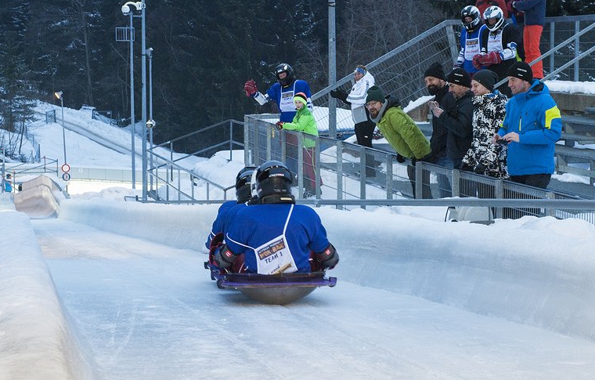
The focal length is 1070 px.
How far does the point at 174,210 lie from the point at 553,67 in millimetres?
6590

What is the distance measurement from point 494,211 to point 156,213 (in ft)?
33.7

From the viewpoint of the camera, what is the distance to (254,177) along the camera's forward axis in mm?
8673

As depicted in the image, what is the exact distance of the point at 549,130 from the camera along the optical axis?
30.4 ft

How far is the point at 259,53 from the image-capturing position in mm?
79450

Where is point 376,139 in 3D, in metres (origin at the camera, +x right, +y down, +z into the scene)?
(1.33, -0.86, 18.06)

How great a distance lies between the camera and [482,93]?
10.3m

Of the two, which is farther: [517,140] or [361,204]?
[361,204]

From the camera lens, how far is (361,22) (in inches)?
2820

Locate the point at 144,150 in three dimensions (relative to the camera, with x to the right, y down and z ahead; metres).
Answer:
(-4.74, -1.24, 33.32)

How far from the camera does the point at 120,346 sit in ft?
20.8

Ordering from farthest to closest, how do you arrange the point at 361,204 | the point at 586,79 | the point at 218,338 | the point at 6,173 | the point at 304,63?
the point at 304,63
the point at 6,173
the point at 586,79
the point at 361,204
the point at 218,338

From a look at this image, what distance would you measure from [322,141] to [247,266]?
4634mm

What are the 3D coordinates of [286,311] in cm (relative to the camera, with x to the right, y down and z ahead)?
(-8, 89, 790)

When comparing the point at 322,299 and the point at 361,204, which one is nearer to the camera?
the point at 322,299

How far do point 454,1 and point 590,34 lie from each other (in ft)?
26.4

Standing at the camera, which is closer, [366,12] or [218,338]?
[218,338]

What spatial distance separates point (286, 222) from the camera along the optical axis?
8331 mm

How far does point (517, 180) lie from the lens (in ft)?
31.9

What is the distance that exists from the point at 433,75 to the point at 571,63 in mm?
6031

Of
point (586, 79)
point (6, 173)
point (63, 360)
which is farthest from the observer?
point (6, 173)

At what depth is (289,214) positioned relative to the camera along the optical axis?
8370 mm

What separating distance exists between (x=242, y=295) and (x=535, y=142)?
112 inches
